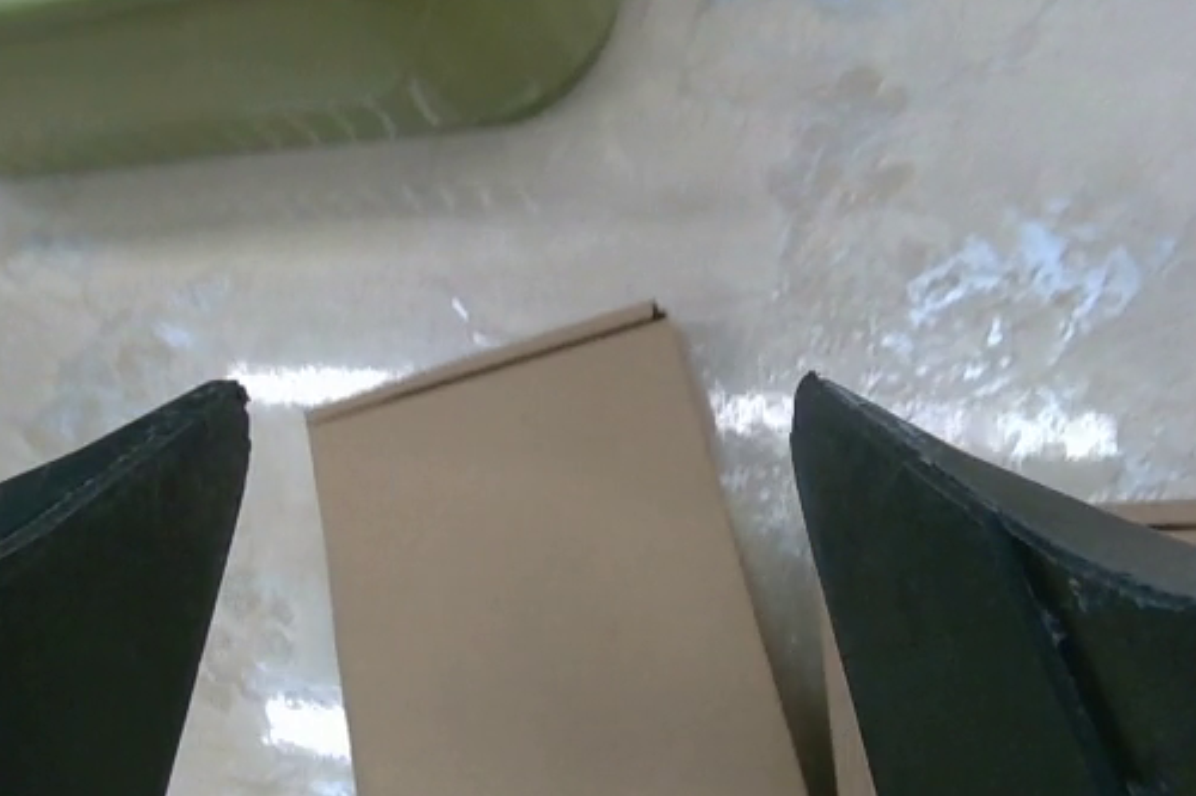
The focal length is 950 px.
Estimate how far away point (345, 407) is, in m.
0.325
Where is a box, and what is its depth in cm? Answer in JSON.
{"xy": [556, 670], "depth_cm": 28.4}
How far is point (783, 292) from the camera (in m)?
0.324
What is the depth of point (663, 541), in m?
0.285
